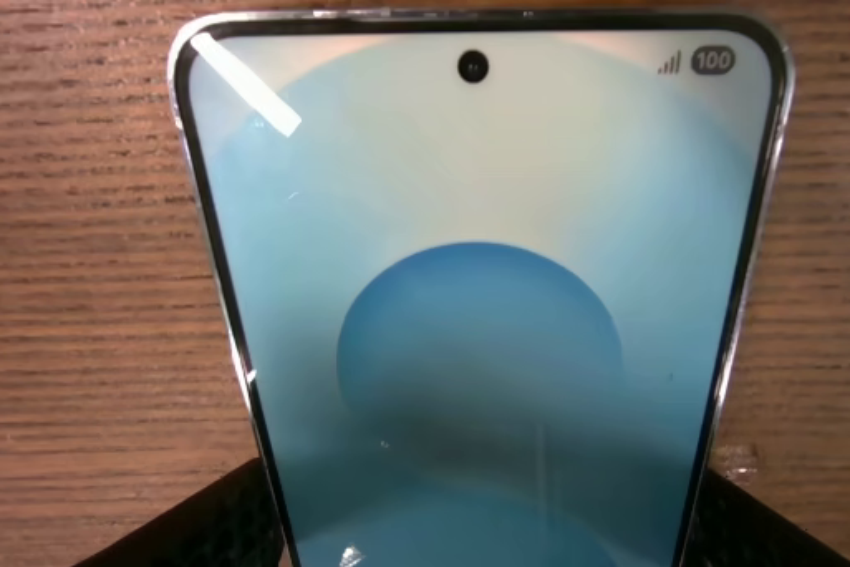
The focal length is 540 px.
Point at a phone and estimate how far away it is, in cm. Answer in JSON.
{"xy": [481, 174], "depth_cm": 6.6}
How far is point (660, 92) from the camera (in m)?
0.062
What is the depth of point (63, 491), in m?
0.104
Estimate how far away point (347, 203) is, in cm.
6.8
